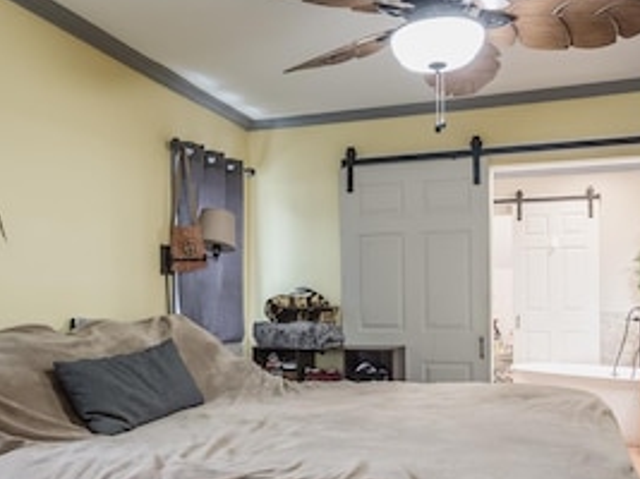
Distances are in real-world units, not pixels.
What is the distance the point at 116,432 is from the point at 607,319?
17.5ft

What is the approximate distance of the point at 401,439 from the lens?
6.76ft

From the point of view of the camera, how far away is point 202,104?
4.44m

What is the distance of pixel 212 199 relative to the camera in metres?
4.34

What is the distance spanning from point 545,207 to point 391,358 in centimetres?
295

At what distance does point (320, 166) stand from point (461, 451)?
11.0 ft

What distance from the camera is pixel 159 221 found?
3.85 metres

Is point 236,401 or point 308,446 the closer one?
point 308,446

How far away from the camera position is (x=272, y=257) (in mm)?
5061

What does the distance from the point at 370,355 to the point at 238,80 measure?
191 cm

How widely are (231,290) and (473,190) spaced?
1.73 meters

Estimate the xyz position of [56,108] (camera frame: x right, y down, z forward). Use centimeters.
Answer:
(-121, -58, 312)

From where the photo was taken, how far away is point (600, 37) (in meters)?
2.39

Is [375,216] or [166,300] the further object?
[375,216]

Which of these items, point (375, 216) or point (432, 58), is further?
point (375, 216)

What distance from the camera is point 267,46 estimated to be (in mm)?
3627

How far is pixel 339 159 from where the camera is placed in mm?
4949

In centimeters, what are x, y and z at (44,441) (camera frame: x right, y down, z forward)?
(-83, 61, 195)

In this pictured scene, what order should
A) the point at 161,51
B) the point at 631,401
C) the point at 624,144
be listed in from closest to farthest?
the point at 161,51, the point at 624,144, the point at 631,401

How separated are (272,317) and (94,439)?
2877 mm

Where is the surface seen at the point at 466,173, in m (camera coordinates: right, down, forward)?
(0.95, -0.41, 4.64)

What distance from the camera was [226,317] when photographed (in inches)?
174

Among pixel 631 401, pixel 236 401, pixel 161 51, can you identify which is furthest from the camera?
pixel 631 401
